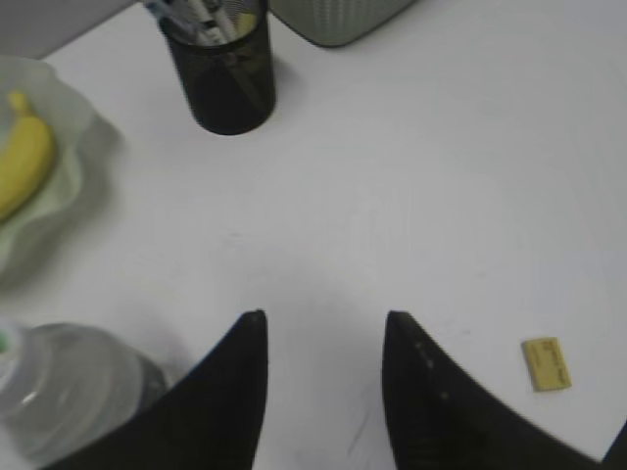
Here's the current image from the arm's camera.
[request] what is distance of the banana near (24, 162) to the camera
(a) 37.0 cm (b) 17.6 cm
[reply] (a) 37.0 cm
[request] Straight-line distance, the pale green plate near (78, 186) to the banana near (24, 162)?
(a) 5.1 cm (b) 1.4 cm (c) 9.6 cm (d) 2.7 cm
[reply] (a) 5.1 cm
[request] From the camera, how far is the pale green plate near (78, 186)?
(a) 36.0 cm (b) 22.4 cm (c) 57.9 cm
[reply] (a) 36.0 cm
[request] Order point (150, 299) and point (492, 136) by distance to the camera: which is closest?
(a) point (150, 299) (b) point (492, 136)
[reply] (a) point (150, 299)
